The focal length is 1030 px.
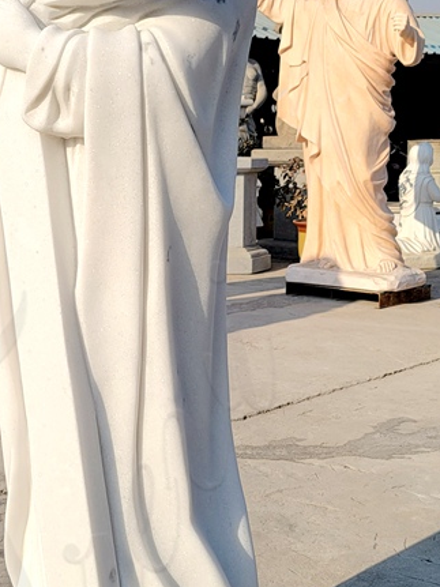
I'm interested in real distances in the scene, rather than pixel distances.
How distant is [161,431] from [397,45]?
7.11 m

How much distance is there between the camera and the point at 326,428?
5.19 metres

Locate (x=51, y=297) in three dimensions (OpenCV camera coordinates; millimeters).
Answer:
(-321, 7, 1944)

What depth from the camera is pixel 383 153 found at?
9089mm

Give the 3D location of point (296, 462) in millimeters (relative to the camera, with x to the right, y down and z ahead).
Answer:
(328, 739, 4666)

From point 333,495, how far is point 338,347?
2.89 m

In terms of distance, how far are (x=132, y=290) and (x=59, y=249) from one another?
163mm

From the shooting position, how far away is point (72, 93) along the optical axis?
1870 millimetres

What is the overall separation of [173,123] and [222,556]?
90 cm

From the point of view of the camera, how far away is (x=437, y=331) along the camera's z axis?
7762 mm

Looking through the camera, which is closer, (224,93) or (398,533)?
(224,93)

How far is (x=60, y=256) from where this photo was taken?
1.97 metres

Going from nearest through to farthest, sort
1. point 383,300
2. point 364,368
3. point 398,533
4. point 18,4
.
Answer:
point 18,4 → point 398,533 → point 364,368 → point 383,300

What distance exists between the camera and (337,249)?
9.15m

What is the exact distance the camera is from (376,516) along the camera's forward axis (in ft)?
13.3

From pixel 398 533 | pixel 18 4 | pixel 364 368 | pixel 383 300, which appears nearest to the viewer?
pixel 18 4

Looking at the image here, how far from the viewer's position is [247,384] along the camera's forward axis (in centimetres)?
599

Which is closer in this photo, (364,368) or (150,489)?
(150,489)

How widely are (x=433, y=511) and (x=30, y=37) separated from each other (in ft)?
9.40

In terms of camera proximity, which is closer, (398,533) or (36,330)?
(36,330)

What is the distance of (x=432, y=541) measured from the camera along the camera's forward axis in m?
3.84

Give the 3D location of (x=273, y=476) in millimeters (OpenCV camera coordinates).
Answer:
(217, 768, 4475)

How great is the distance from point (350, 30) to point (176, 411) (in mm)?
7234
